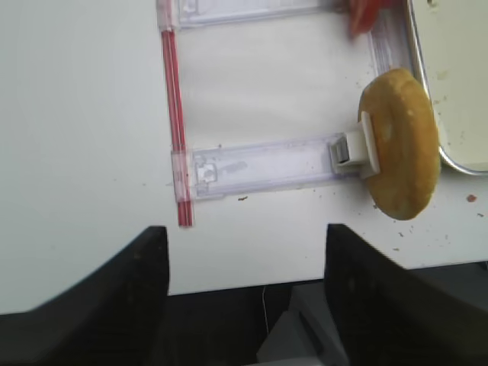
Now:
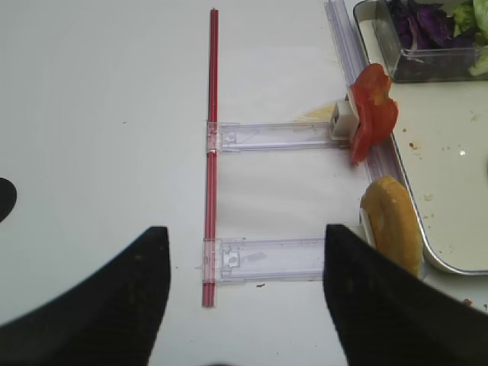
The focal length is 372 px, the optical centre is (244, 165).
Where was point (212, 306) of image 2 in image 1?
[190, 225]
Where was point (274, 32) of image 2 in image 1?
out of view
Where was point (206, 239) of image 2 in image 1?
[175, 152]
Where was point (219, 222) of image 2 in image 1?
[187, 127]
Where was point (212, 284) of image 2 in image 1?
[187, 202]
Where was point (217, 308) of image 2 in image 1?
[196, 227]
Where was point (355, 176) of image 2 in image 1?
[355, 51]
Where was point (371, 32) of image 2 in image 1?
out of view
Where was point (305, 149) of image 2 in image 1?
[290, 18]
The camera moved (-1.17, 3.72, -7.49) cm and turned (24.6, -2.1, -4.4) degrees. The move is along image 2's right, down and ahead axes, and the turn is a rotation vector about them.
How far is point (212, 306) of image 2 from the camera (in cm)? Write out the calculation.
Same point in image 1: (190, 225)
Lens distortion: small
With the camera's turn undone = (190, 225) rotated by (-24.6, 2.1, 4.4) degrees = (183, 408)
Shift in y = 408 − 306 = 102 px
Pixels from centre = 408 − 165 = 243 px
Depth = (focal length × move down − pixels from centre × move ahead) ÷ shift = (372 × 3.72 − 243 × (-7.49)) ÷ 102 = (1383.84 − (-1820.07)) ÷ 102 = 3203.91 ÷ 102 = 31.4 cm
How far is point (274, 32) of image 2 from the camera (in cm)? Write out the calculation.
Same point in image 1: out of view, so can't triangulate
Estimated depth ≈ 49.6 cm
